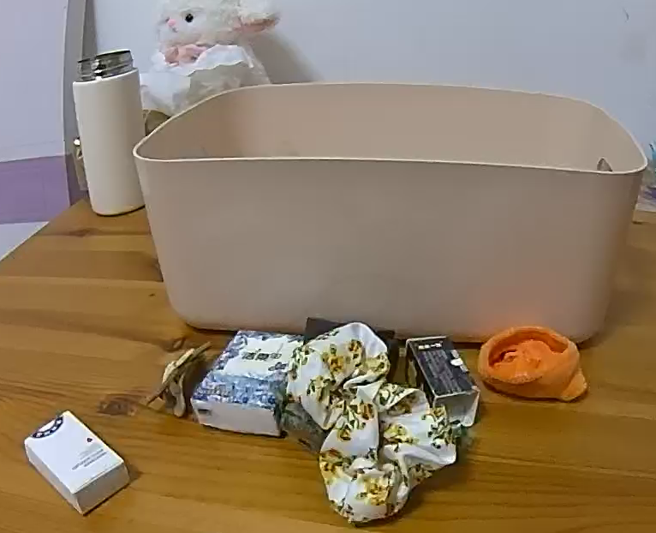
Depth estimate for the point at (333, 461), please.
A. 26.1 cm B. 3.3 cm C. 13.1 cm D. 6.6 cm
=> A. 26.1 cm
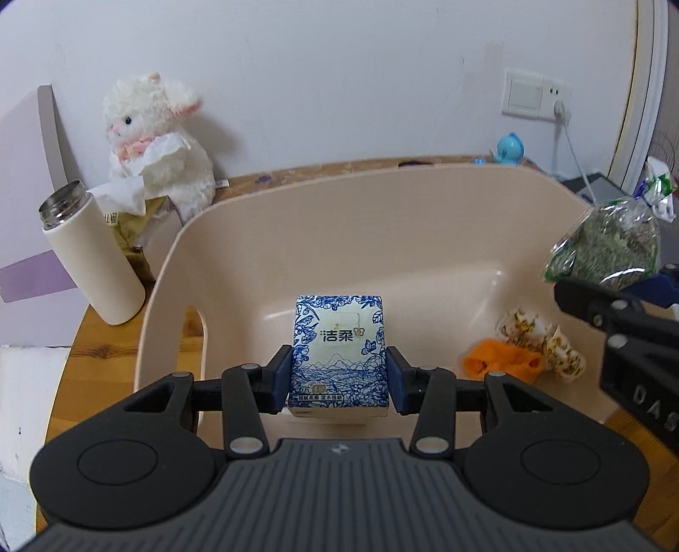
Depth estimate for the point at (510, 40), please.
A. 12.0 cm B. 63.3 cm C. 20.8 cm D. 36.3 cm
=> D. 36.3 cm
